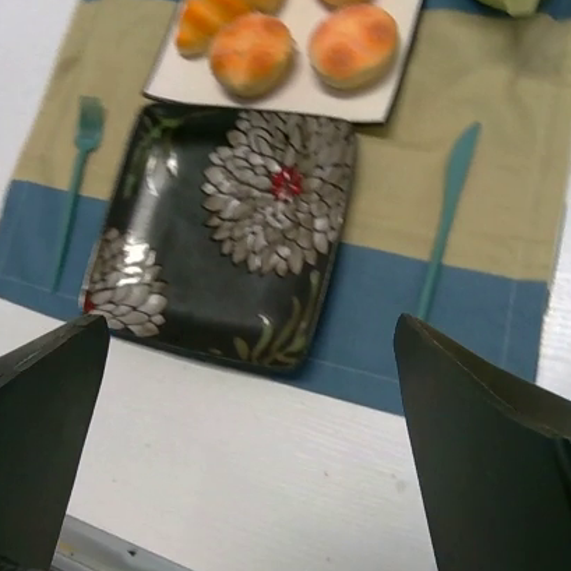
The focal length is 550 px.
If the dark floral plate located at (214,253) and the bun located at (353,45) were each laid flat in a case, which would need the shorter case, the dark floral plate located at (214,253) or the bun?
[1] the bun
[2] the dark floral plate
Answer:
1
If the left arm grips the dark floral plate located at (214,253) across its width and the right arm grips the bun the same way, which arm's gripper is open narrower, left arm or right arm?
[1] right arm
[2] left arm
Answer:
1
